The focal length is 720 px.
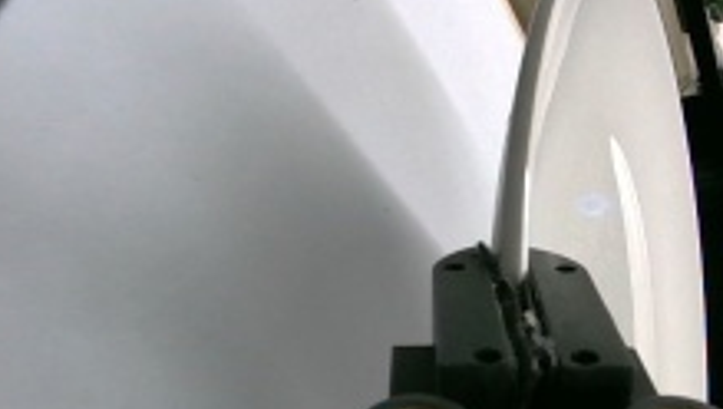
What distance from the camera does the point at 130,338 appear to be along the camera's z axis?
0.135 m

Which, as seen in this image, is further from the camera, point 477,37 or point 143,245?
point 477,37

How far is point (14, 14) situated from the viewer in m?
0.133

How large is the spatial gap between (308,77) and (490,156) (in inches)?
6.14

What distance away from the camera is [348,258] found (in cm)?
20.8

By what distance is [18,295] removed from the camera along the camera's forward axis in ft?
0.391

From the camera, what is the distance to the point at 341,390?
187 mm

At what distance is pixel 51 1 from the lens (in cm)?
14.1

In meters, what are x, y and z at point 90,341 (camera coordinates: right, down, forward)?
(-0.046, 0.024, 0.127)

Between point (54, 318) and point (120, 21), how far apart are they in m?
0.064

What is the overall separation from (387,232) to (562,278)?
12.0cm

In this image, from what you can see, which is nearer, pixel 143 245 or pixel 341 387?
pixel 143 245

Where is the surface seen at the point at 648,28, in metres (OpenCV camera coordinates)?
(0.093, -0.057, 0.227)

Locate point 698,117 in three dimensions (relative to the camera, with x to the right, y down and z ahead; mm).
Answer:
(643, -168, 1316)

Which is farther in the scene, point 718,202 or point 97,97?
point 718,202

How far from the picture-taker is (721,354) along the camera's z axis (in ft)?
4.294

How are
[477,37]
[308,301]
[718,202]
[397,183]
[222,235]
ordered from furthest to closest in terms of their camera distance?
[718,202] → [477,37] → [397,183] → [308,301] → [222,235]

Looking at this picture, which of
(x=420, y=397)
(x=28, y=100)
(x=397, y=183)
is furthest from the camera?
(x=397, y=183)

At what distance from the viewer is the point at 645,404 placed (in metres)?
0.071

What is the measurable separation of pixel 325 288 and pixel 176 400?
0.201 ft

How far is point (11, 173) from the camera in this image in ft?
0.407

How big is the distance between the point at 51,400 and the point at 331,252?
0.094 meters
